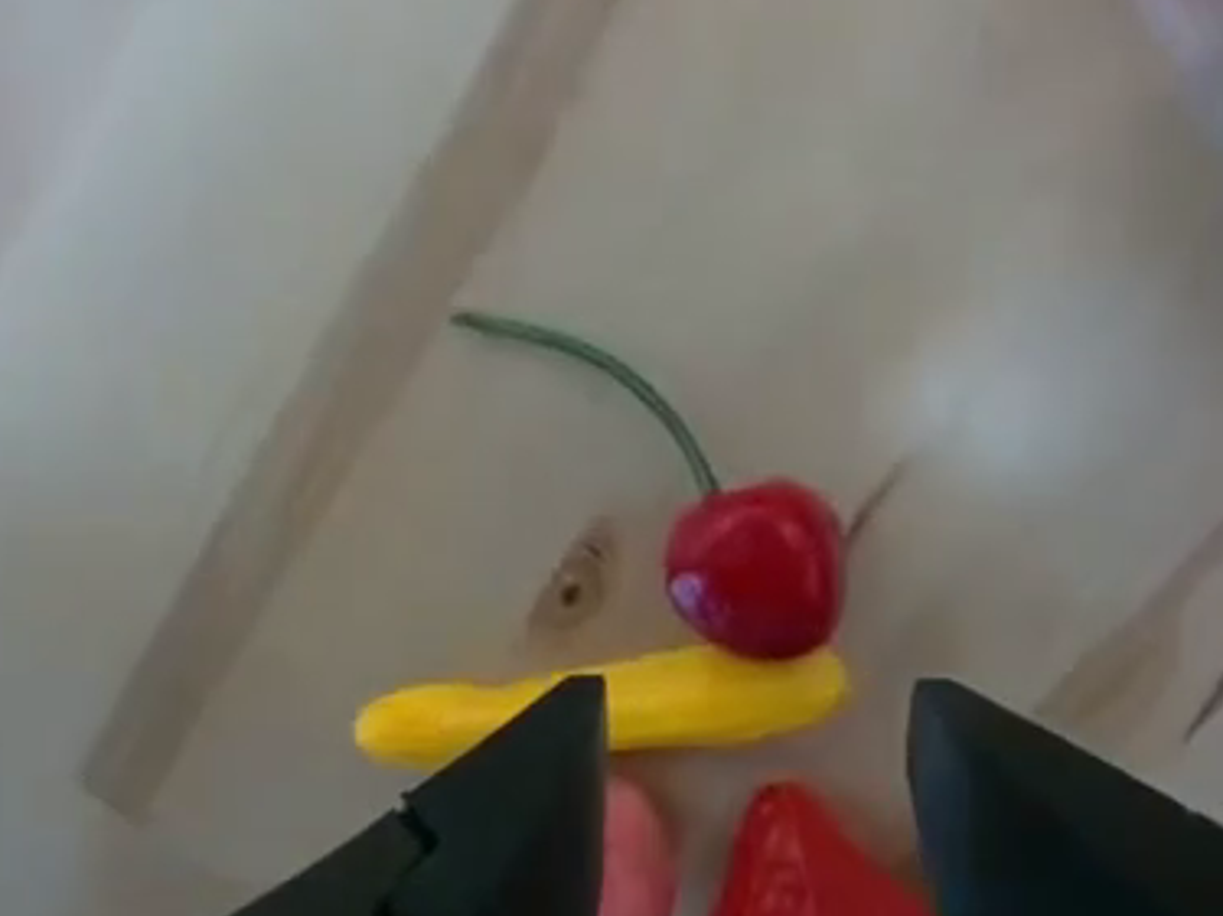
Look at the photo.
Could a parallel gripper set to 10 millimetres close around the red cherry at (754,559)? nope
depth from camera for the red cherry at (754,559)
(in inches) Roughly 5.1 inches from the viewpoint.
